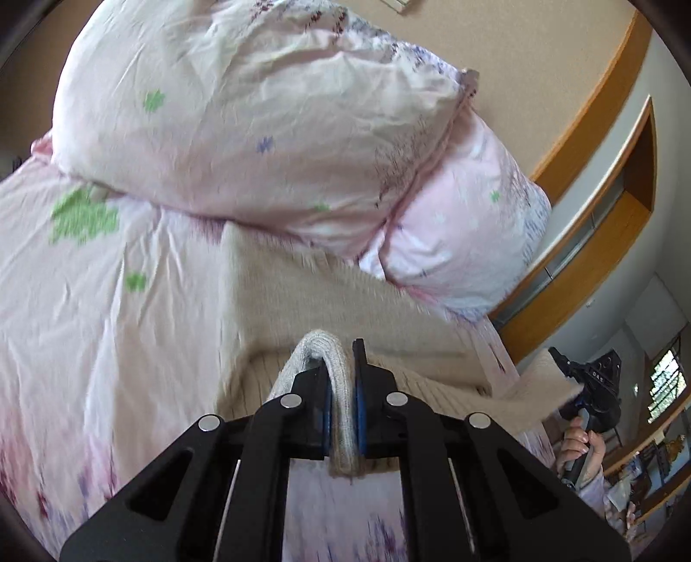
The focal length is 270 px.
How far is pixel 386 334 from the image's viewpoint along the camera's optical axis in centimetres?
34.5

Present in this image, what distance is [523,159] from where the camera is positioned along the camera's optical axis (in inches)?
20.20

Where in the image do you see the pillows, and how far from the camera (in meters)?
[259, 130], 0.233 meters

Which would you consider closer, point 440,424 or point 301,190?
point 440,424

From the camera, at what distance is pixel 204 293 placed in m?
0.226

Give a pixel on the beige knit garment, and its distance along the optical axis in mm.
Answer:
[302,294], 306 mm

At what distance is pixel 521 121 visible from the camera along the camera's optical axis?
17.47 inches

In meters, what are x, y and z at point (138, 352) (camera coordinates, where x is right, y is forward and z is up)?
(-0.154, 0.151, -0.052)

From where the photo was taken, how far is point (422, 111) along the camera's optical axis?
0.291 metres

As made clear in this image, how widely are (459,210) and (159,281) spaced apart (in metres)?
0.449

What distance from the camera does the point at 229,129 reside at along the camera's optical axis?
0.723 ft

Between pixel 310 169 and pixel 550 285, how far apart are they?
5.696 ft

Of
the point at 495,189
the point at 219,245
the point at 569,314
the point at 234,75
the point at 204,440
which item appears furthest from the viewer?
the point at 569,314

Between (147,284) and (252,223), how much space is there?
0.174 meters

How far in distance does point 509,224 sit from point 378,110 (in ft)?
1.245

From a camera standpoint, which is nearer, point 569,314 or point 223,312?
point 223,312

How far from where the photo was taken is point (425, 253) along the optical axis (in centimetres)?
45.5

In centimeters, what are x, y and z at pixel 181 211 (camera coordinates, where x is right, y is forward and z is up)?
(-20.2, 27.8, 9.0)

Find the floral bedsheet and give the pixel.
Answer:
[108,303]

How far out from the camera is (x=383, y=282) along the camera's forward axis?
17.66 inches
